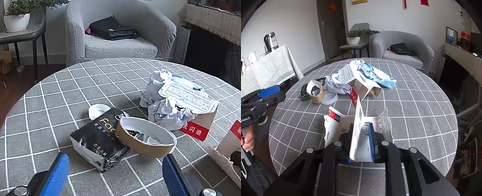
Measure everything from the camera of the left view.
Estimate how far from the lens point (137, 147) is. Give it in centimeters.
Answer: 17.4
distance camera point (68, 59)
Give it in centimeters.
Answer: 110.5
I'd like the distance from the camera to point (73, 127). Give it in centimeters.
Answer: 22.6
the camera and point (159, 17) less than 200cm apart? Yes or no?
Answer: yes
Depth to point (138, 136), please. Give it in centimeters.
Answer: 19.6
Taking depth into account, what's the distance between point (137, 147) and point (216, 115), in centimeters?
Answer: 18.0
